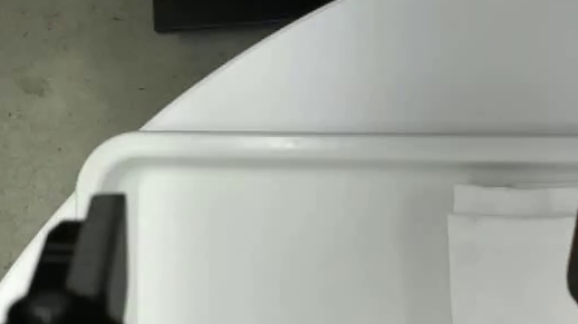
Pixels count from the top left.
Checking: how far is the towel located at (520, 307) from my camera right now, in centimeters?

41.3 centimeters

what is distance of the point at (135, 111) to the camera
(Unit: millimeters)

1252 millimeters

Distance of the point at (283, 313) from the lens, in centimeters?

41.9 centimeters

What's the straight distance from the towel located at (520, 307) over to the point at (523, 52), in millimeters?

126 millimeters

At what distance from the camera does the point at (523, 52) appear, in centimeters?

42.7 centimeters

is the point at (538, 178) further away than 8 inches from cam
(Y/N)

Y

